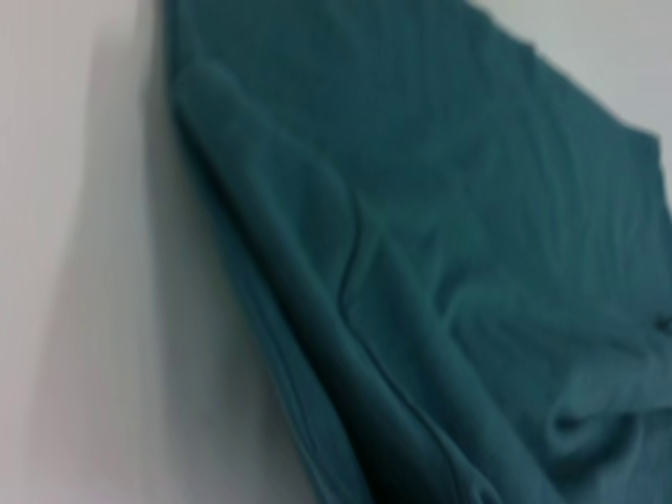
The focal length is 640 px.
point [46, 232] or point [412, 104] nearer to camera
point [46, 232]
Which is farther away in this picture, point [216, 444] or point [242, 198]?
point [242, 198]
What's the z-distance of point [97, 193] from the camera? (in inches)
8.8 in
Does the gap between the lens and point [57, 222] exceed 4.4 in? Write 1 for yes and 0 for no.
1
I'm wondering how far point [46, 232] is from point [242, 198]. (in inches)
3.2 in
